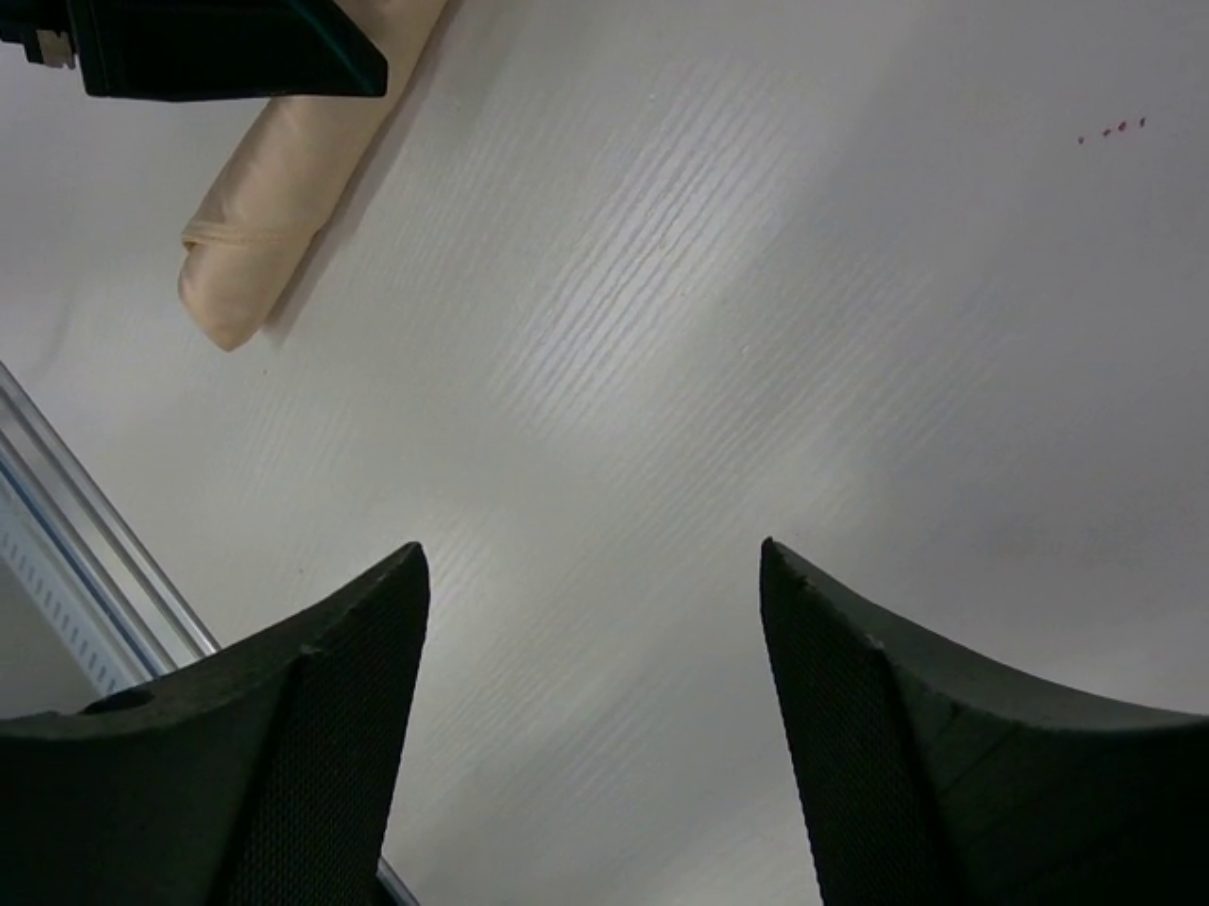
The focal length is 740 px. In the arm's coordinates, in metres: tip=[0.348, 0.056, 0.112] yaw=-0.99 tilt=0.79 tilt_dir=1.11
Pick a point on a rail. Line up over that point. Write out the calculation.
Rail: pixel (76, 510)
Where the gripper would land: (741, 459)
Gap right in the image ~ -0.418 m
Gap up in the image ~ -0.072 m
Image right, in the arm's axes = (cos(yaw), sin(yaw)) = (cos(-0.99), sin(-0.99)) = (0.549, -0.836)
Image up, in the arm's axes = (-sin(yaw), cos(yaw)) = (0.836, 0.549)
Move = gap right * image right + gap up * image up = -0.418 * (0.549, -0.836) + (-0.072) * (0.836, 0.549) = (-0.290, 0.310) m
Goal = tip + move = (0.348, 0.056) + (-0.290, 0.310) = (0.058, 0.366) m
Length of the move = sqrt((-0.290)**2 + 0.310**2) = 0.424 m
Lined up before the move (within 0.02 m)? 0.424 >= 0.02, so no
